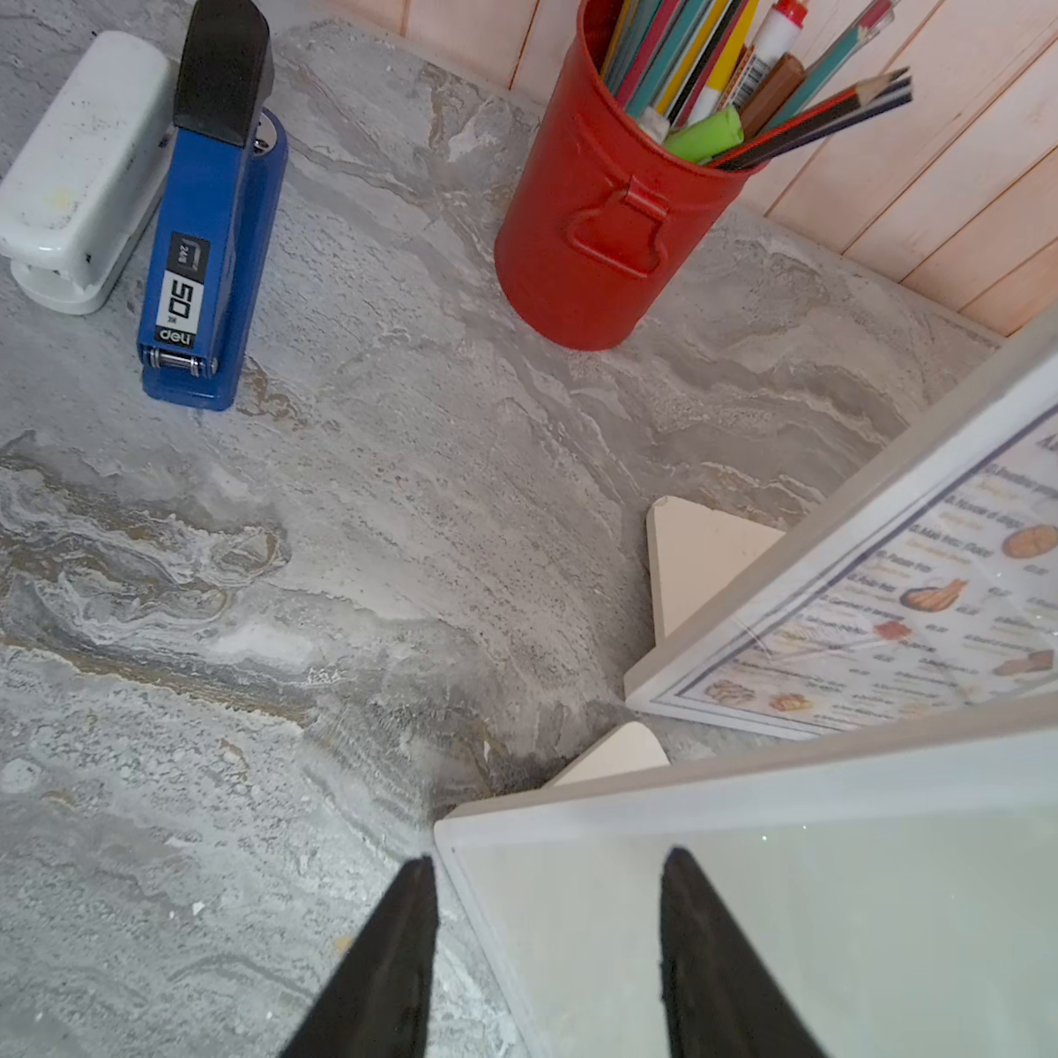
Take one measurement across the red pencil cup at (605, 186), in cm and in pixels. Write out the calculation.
Physical size ≈ 8.1 cm
Opposite edges: (537, 134), (689, 251)
Size in the image = √((689 - 537)² + (251 - 134)²) = 192 px
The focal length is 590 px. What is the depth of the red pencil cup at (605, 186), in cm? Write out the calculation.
Depth = focal length × physical size / size in the image = 590 × 8.1 / 192 = 24.9 cm
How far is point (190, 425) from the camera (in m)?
0.24
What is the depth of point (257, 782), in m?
0.22
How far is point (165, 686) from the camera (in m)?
0.21
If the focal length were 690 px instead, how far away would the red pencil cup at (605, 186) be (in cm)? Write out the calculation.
Depth = focal length × physical size / size in the image = 690 × 8.1 / 192 = 29.1 cm
